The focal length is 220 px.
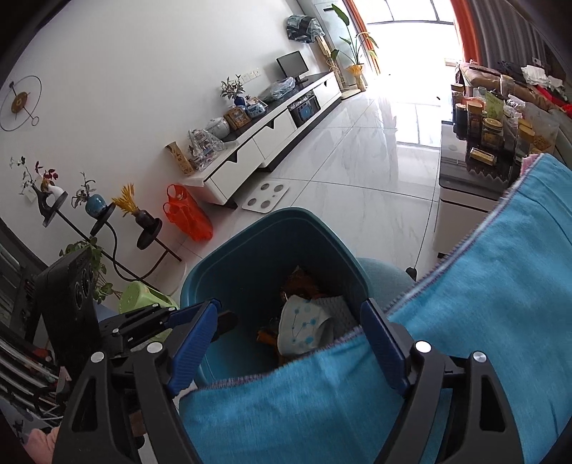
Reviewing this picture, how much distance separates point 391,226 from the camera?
0.954 m

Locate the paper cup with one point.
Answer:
(304, 328)

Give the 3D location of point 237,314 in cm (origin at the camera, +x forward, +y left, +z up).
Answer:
(32.6, 7.9, -10.4)

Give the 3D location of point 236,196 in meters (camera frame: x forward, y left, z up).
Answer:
(1.624, 0.396, 0.393)

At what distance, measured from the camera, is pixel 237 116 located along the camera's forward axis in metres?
1.455

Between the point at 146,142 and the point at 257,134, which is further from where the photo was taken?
the point at 257,134

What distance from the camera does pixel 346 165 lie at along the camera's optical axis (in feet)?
4.470

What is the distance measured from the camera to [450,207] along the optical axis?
1.702 feet

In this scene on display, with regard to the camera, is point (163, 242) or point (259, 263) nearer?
point (259, 263)

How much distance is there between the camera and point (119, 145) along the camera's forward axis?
101.3 cm

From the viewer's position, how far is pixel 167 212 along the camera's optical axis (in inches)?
49.21

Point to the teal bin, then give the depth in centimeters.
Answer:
[229, 264], 29.2 centimeters

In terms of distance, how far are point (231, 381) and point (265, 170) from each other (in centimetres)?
170.0

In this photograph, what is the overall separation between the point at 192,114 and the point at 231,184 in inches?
26.59

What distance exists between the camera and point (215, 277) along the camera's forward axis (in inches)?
11.39

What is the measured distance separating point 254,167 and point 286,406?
62.95 inches

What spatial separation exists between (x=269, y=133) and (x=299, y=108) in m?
0.441

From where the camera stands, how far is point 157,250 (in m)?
1.402

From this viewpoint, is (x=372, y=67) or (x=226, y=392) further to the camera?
(x=372, y=67)
